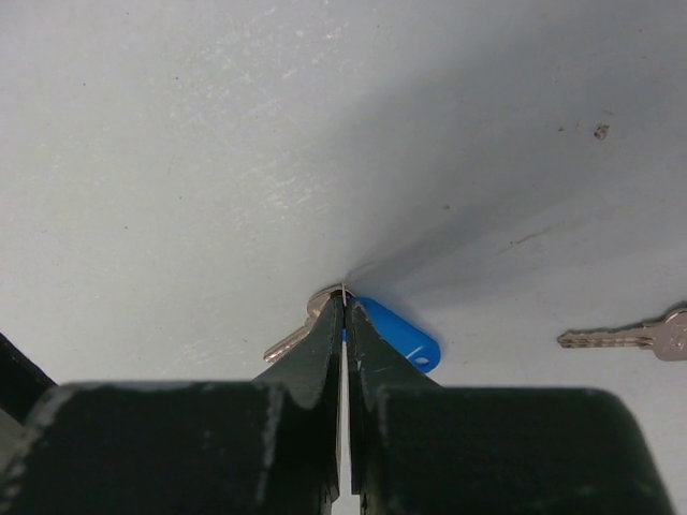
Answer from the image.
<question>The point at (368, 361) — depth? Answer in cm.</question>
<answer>approximately 9.0 cm</answer>
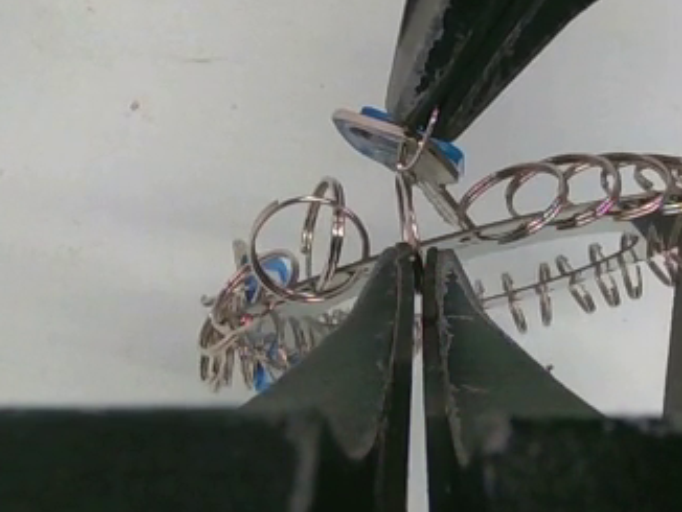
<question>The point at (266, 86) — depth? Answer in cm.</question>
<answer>approximately 37.1 cm</answer>
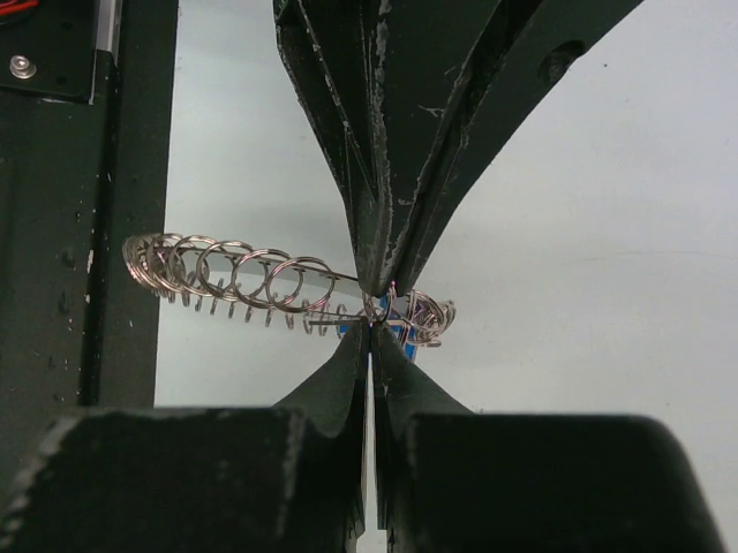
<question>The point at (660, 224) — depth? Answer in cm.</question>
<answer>approximately 47.7 cm</answer>
